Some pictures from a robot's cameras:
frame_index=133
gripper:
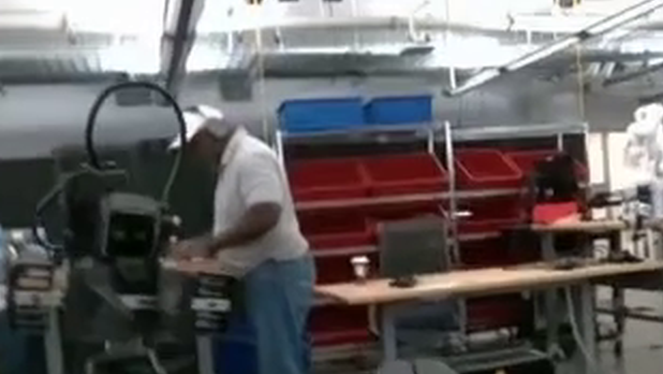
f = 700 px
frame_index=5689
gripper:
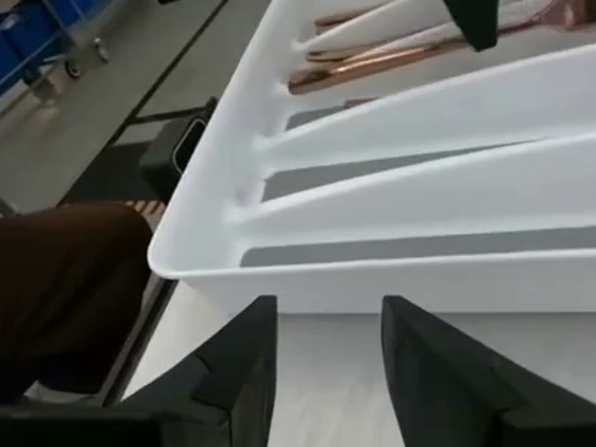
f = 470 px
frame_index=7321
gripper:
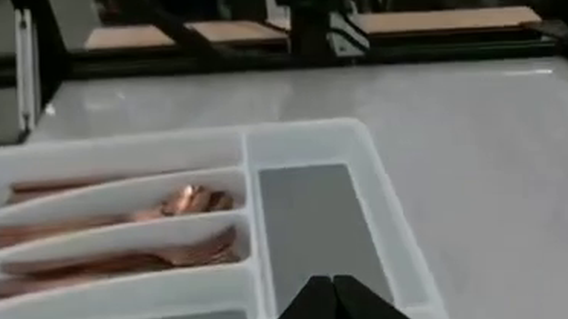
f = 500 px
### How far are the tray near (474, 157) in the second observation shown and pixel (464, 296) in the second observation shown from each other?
0.06 metres

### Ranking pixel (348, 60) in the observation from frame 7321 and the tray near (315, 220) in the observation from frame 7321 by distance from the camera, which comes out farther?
Pixel (348, 60) in the observation from frame 7321

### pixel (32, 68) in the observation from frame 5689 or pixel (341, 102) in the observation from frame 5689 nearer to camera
Pixel (341, 102) in the observation from frame 5689

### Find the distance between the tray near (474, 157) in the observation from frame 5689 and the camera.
0.19 metres

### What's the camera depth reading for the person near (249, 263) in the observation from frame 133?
2.73 metres

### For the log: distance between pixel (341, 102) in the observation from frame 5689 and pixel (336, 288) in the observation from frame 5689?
0.17 metres

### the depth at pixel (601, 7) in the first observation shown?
4.76 metres

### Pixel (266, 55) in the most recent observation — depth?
0.71 metres

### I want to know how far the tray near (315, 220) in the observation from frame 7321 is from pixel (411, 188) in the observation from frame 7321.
0.11 metres

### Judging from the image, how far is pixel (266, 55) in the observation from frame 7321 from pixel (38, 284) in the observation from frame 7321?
0.44 metres

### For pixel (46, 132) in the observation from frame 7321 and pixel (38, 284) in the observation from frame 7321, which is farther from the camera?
Pixel (46, 132) in the observation from frame 7321

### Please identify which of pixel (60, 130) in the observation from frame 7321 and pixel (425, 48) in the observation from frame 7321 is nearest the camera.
Pixel (60, 130) in the observation from frame 7321

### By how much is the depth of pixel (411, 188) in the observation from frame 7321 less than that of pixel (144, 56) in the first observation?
3.85 metres

